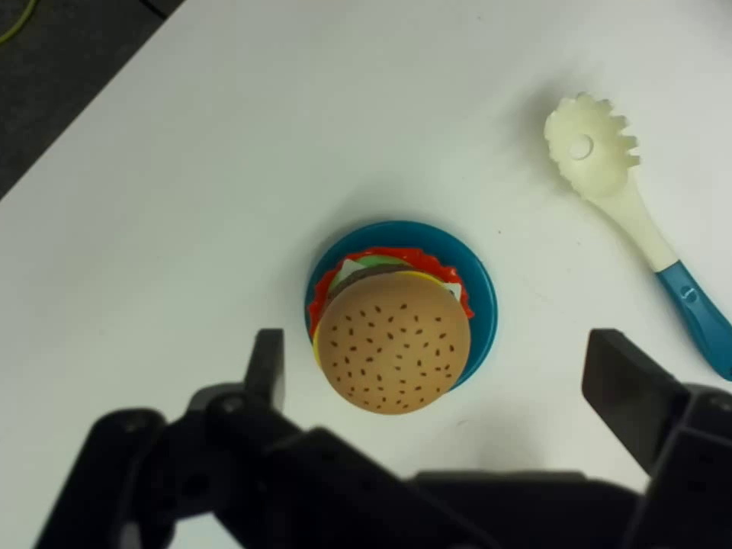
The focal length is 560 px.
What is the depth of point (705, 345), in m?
0.271
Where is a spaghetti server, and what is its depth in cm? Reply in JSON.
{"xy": [637, 227], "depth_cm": 26.5}
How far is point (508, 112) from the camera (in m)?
0.271
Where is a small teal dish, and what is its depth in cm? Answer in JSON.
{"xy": [484, 309], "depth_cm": 28.3}
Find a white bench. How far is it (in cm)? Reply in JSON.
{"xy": [153, 229], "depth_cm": 31.2}
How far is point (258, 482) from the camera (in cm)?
9.9
